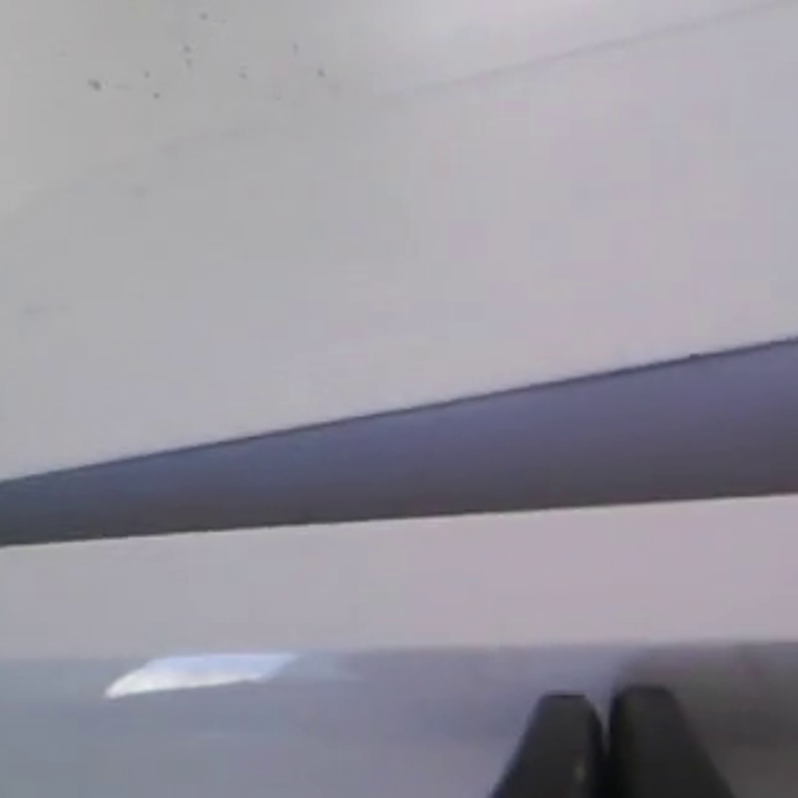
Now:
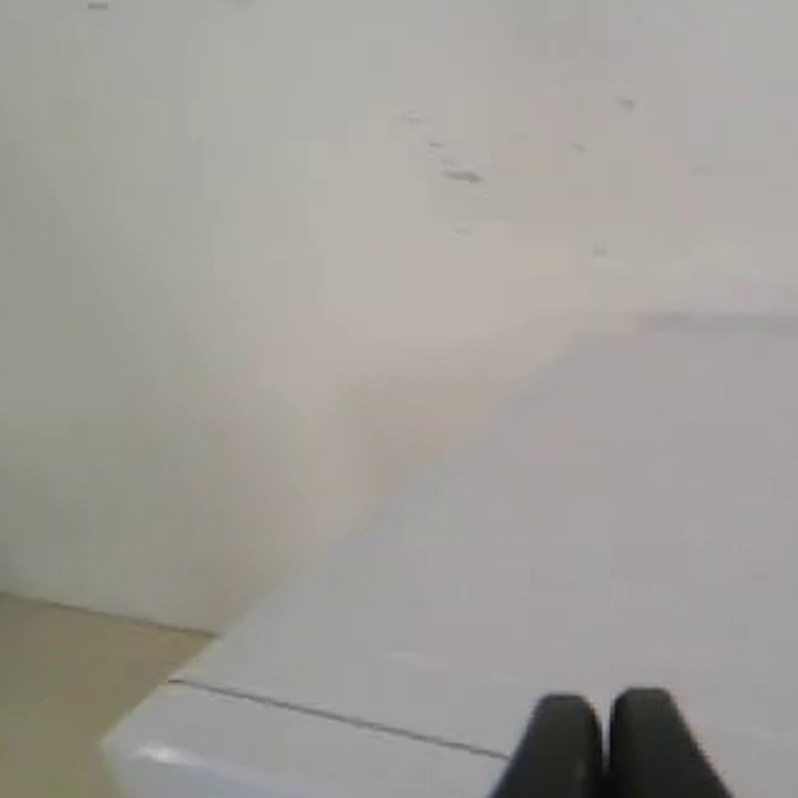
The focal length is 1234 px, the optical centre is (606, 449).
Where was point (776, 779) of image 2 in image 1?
[323, 383]
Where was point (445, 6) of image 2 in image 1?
out of view
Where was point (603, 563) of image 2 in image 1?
[97, 304]
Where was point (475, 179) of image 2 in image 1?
out of view
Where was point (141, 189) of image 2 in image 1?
out of view
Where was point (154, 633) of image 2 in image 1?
out of view
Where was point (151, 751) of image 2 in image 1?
out of view
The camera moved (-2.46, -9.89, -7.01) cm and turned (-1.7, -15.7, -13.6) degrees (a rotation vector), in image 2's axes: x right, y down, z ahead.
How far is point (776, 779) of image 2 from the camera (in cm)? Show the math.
Match in image 1: (323, 383)
Lens distortion: small
Without the rotation = (323, 383) rotated by (1.7, 15.7, 13.6) degrees = (690, 324)
Parallax in y = 324 - 779 = -455 px
Pixels from centre = 324 - 449 = -125 px
Depth = (focal length * move down - pixels from centre * move ahead) / parallax = (1234 * (-9.89) - (-125) * (-7.01)) / (-455) = (-12204.26 - 876.25) / (-455) = -13080.51 / (-455) = 28.7 cm
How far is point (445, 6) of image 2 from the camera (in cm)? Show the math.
Match in image 1: out of view, so can't triangulate
Depth ≈ 54.9 cm
